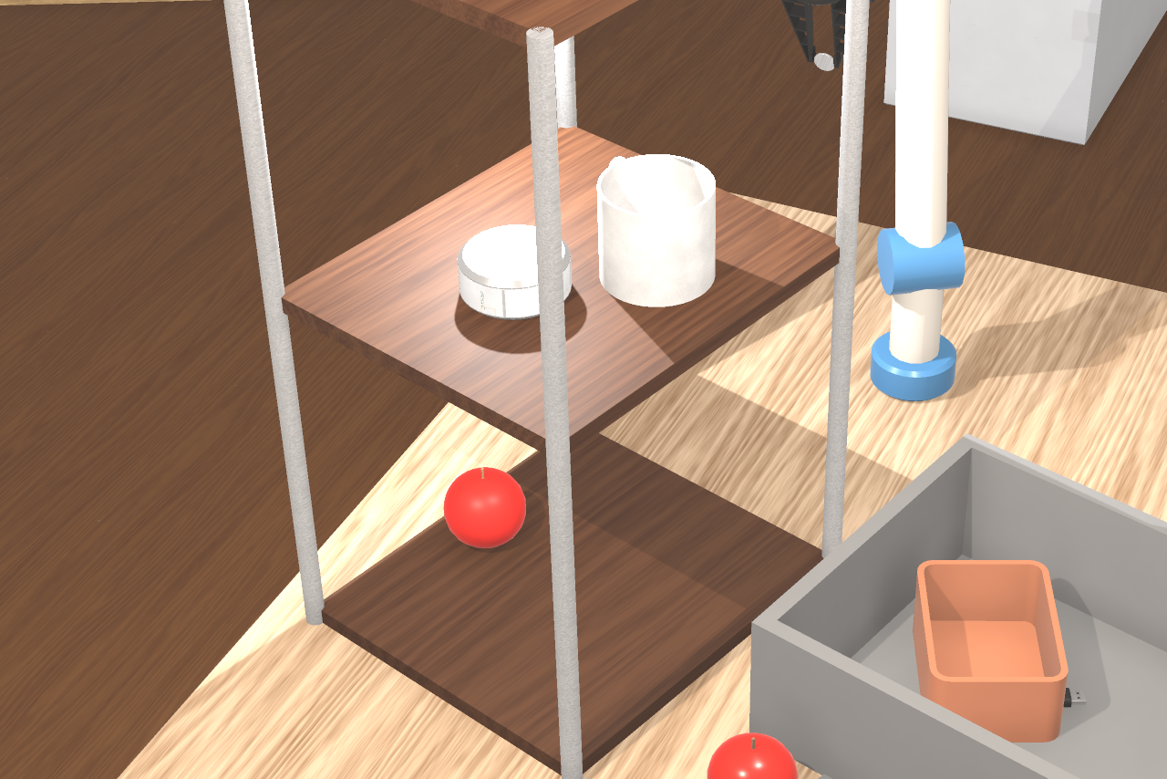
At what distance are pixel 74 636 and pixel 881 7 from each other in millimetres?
2017

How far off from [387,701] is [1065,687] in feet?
1.768

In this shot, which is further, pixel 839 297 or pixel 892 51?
pixel 892 51

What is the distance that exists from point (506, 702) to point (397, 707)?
9.1cm

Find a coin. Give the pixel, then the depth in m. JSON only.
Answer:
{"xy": [824, 61], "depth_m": 2.418}

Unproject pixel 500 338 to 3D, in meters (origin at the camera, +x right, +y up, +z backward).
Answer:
(-0.061, 0.037, -1.696)

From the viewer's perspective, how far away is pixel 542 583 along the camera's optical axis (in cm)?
195.7

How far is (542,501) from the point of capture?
204.5cm

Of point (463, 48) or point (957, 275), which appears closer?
point (957, 275)

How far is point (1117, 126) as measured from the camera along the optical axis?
381.5 centimetres

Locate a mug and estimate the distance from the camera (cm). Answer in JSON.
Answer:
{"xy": [656, 243], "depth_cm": 169.0}

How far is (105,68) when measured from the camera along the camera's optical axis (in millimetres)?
4072

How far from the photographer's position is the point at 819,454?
2111 millimetres

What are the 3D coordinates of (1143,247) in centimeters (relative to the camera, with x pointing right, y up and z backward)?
(85.7, 21.7, -352.0)

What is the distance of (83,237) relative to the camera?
3627 millimetres

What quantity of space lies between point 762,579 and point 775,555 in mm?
34

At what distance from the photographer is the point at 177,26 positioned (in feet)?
13.756

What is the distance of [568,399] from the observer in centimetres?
163.4

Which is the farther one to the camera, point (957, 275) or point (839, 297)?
point (957, 275)
